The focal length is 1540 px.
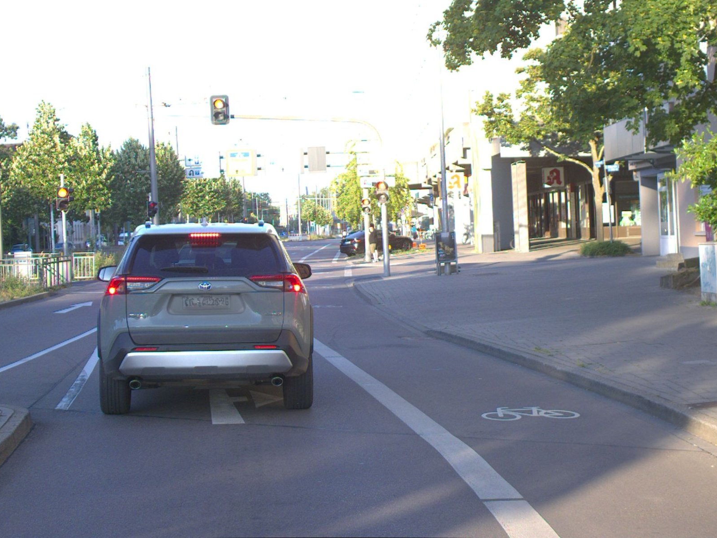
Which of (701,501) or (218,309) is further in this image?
(218,309)

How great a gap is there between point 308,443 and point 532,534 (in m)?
3.67

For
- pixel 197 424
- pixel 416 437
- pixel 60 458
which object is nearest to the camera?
pixel 60 458

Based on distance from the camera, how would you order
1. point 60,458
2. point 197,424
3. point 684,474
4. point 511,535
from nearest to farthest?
point 511,535
point 684,474
point 60,458
point 197,424

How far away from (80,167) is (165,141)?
19.3m

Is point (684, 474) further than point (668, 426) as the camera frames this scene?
No

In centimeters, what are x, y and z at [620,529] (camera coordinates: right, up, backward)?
(137, -135, -806)

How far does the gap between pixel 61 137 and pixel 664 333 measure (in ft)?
138

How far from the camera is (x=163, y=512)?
8.64m

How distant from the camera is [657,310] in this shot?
24.1m

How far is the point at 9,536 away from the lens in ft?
26.2

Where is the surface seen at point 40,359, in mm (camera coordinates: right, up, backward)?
(-4112, -1164, -19797)

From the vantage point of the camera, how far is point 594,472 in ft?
32.4

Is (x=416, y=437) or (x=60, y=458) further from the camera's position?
(x=416, y=437)

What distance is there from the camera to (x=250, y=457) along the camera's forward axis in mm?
10775

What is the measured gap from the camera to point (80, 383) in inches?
647

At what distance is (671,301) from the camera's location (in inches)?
1021

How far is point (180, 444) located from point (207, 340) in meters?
1.14

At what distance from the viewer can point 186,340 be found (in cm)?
1230

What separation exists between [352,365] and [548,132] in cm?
4713

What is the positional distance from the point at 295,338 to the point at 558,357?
5688 millimetres

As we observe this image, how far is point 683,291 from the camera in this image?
28106mm

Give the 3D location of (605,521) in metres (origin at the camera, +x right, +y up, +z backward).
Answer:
(1.33, -1.35, -8.31)
